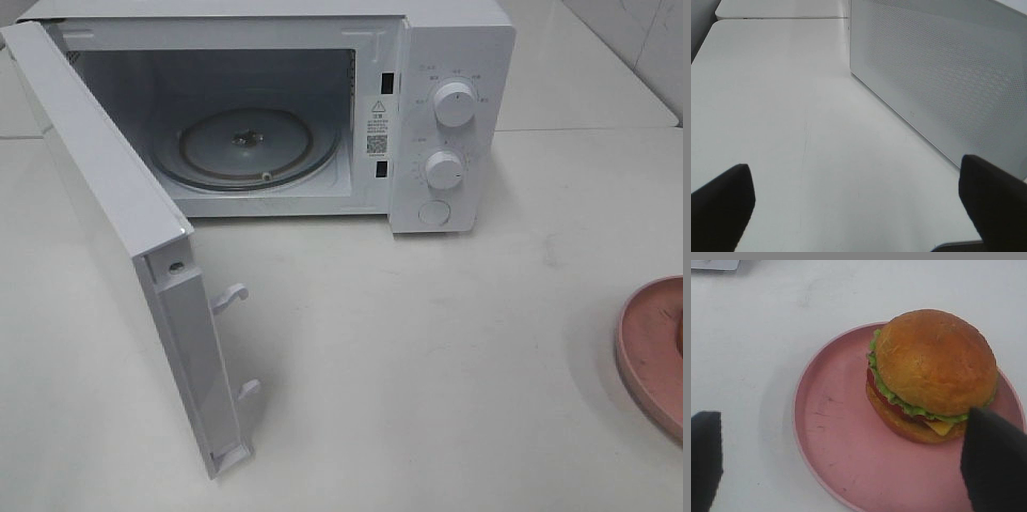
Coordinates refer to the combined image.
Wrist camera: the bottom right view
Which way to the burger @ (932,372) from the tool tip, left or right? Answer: Right
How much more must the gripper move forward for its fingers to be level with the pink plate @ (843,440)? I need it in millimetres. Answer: Around 217mm
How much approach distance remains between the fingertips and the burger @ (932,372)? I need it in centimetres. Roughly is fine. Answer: Around 18cm
